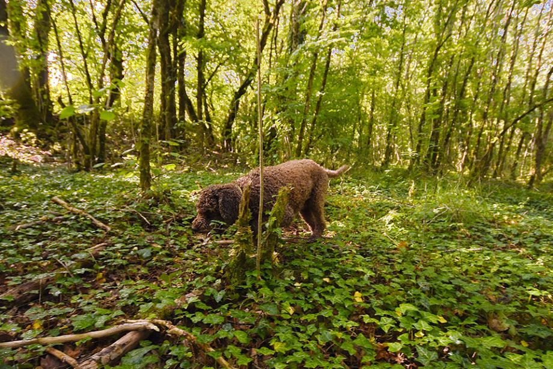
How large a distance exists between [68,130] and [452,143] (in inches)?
627

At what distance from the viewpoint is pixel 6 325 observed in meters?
1.82

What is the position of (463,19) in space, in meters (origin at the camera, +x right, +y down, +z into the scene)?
(6.16, -5.42, 8.78)

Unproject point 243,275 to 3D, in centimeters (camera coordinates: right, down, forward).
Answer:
(-31, 86, 251)

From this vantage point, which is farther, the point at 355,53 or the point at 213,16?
the point at 213,16

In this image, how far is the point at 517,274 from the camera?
280cm

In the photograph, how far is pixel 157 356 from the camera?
1656 mm

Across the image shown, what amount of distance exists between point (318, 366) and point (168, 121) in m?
9.28

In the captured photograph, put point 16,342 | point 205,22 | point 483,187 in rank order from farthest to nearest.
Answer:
1. point 205,22
2. point 483,187
3. point 16,342

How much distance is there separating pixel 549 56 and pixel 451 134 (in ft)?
19.2

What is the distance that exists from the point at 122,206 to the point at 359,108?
9.20 metres

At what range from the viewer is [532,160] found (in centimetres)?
1348

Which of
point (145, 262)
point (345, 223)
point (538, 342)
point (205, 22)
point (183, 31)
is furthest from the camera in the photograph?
point (205, 22)

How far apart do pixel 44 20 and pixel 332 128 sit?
857cm

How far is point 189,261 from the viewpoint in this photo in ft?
9.66

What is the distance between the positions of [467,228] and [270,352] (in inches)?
162

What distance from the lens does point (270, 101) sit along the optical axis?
693 cm

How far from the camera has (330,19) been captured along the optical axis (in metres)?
5.87

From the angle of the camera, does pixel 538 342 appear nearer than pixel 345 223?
Yes

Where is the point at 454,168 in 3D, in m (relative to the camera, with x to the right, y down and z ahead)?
(6.96, -0.64, 10.46)

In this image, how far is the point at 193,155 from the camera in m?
9.44

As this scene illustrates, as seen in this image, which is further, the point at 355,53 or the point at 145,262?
the point at 355,53

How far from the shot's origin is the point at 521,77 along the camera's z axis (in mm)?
12938
